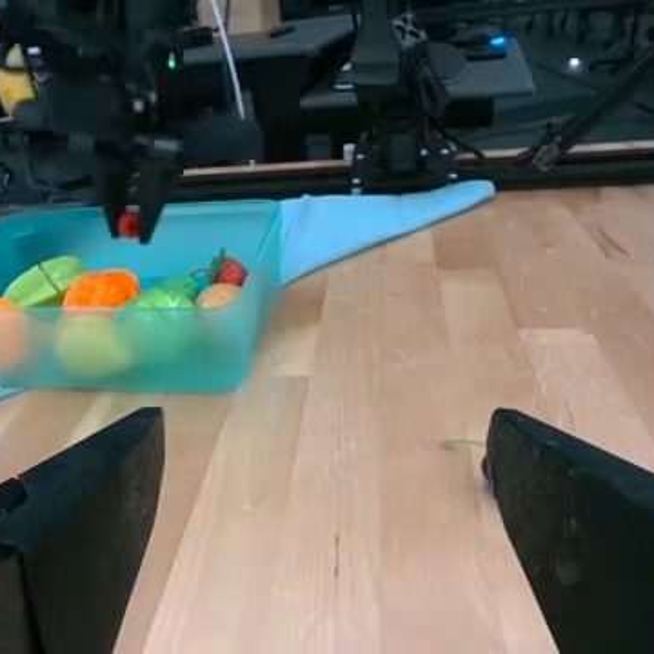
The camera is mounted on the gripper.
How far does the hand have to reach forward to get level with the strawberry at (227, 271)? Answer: Approximately 36.7cm
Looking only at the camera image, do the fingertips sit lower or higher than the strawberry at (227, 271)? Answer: Lower
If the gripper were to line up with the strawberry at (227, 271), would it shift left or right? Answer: Left
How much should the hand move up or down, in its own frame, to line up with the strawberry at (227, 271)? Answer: 6.0cm down
